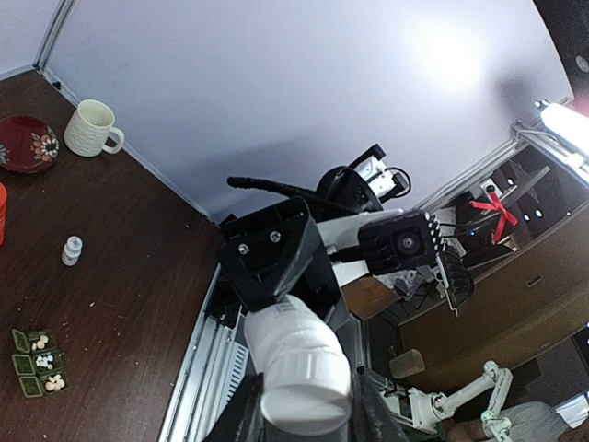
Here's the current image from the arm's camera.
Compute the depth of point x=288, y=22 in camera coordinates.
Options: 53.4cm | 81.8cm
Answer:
53.4cm
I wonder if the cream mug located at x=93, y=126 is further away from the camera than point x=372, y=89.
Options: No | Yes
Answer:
No
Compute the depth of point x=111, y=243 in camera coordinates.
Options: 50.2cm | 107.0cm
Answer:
50.2cm
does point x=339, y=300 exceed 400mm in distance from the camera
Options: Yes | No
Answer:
No
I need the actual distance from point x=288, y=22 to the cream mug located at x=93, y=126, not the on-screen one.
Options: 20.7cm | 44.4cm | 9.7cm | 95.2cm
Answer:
44.4cm
